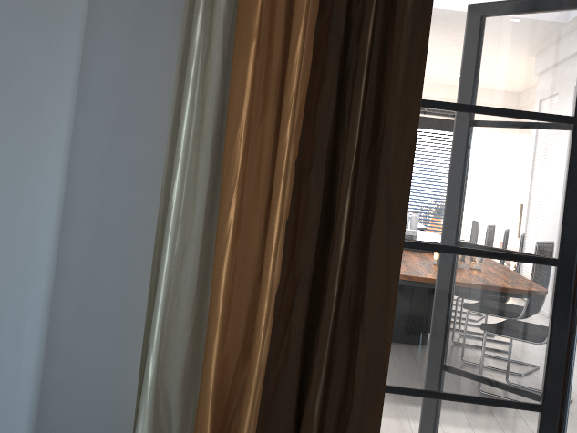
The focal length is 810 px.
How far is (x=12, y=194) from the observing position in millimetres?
2340

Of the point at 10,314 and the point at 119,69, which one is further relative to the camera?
the point at 119,69

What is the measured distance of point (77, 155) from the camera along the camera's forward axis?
276 centimetres

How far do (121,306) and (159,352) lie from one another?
0.72ft

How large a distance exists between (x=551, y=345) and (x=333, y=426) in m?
0.87

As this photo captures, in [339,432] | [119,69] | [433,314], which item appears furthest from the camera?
[433,314]

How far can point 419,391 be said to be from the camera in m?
2.92

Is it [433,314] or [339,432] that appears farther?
[433,314]

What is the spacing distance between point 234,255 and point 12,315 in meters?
0.69

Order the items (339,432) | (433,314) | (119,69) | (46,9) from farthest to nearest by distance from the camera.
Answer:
(433,314) > (119,69) > (339,432) > (46,9)

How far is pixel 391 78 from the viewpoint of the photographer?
252cm

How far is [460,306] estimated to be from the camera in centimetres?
291

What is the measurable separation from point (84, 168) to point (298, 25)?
0.87 metres

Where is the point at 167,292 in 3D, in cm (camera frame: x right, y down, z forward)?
(-39, 24, 266)

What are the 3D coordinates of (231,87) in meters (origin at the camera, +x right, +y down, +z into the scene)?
(-0.19, -0.42, 2.61)

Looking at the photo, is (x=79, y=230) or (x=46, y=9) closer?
(x=46, y=9)

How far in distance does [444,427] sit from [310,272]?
823 millimetres

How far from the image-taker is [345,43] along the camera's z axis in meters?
2.60

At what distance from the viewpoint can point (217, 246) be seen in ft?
8.54

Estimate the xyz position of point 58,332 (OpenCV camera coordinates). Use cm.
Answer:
(-77, 39, 279)

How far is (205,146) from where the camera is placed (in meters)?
2.65

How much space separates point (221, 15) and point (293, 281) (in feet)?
2.95

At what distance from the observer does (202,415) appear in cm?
259
